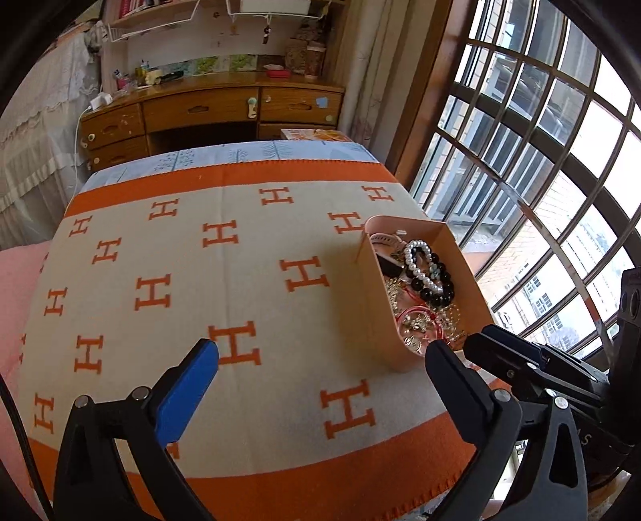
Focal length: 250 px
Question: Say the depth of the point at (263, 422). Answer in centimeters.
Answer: 17.3 cm

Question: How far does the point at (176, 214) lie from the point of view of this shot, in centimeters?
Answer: 30.2 cm

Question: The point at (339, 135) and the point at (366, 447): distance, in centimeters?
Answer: 93.8 cm

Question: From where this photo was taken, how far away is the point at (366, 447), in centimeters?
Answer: 16.9 cm

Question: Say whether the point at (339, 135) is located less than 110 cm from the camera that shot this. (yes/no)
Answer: yes

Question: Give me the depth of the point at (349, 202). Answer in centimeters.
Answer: 37.4 cm

